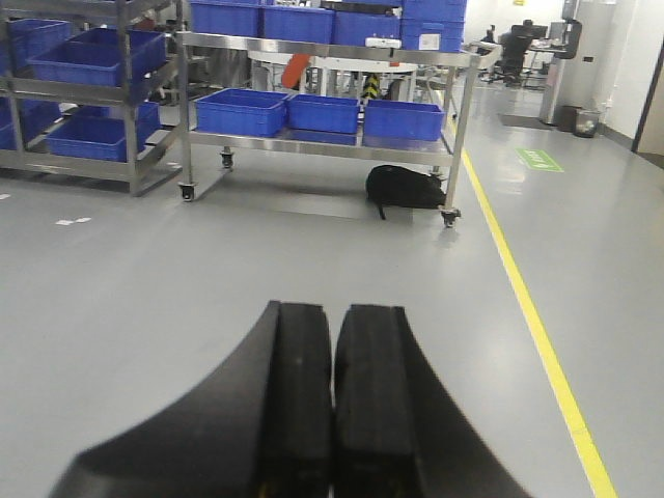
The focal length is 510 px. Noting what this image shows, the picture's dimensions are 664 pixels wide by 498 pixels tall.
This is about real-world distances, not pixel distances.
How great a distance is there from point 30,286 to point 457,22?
7.340ft

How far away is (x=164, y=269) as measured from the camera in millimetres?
2102

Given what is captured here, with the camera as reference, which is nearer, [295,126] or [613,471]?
[613,471]

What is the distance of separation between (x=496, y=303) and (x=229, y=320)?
1.023m

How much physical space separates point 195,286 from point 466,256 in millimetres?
1229

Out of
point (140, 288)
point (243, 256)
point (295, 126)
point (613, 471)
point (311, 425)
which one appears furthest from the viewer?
point (295, 126)

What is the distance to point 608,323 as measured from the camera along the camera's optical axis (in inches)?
75.90

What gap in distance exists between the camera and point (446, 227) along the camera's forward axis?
8.872ft

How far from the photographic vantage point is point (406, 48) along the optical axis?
101.60 inches

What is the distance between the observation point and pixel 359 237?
2.516 meters

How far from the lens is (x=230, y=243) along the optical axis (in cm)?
237.0

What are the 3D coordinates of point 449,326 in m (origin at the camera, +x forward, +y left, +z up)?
(1.836, -0.460, -0.358)

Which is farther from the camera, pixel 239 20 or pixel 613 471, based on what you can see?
pixel 239 20

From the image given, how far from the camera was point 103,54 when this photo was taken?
296.7cm

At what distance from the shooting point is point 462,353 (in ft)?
5.540

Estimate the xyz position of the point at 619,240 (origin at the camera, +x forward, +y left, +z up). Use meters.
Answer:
(2.697, -1.557, -0.073)

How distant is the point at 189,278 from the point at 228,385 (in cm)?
203.5

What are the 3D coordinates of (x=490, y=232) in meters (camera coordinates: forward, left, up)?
(2.684, -0.883, -0.036)

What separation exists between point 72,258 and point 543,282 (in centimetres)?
198.2

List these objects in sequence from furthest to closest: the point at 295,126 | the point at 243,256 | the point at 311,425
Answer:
the point at 295,126 → the point at 243,256 → the point at 311,425

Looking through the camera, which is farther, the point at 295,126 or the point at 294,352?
the point at 295,126

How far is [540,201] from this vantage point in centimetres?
322.1

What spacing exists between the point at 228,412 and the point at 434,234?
2.594 m
